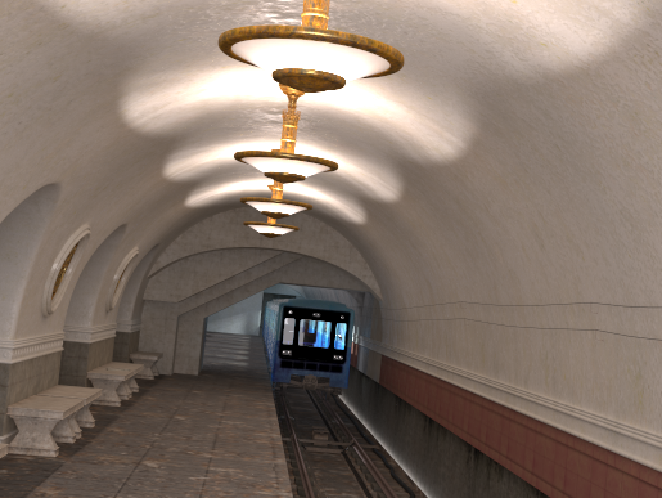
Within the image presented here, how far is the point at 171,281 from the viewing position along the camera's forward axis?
2601 centimetres

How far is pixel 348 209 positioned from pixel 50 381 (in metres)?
7.07

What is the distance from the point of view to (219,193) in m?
21.0

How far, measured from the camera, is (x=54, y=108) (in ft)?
29.2

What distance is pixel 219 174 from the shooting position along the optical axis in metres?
18.0

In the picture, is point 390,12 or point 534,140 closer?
point 390,12

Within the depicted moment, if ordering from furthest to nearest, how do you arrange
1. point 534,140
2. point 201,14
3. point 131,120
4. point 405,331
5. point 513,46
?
point 405,331, point 131,120, point 534,140, point 201,14, point 513,46

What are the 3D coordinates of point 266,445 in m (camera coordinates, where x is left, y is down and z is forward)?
(0.85, 2.62, 15.30)

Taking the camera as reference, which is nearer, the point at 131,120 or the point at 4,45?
the point at 4,45

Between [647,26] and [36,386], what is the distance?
10.3 meters

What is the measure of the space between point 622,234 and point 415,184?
5826mm

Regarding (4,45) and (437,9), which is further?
(437,9)

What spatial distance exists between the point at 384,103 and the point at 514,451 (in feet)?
14.2

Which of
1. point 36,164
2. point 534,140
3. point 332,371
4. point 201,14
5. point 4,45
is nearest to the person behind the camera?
point 4,45

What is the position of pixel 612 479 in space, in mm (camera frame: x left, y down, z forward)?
(-2295, 1874, 9248)

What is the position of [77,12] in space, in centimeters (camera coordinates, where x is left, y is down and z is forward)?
(156, -146, 708)

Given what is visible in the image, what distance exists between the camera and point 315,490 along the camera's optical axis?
58.6 ft

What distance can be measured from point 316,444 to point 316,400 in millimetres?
10576

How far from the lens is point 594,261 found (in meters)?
9.24

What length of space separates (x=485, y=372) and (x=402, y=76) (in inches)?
238

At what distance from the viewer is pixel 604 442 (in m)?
9.49

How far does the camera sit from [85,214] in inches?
539

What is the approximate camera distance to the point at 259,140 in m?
14.9
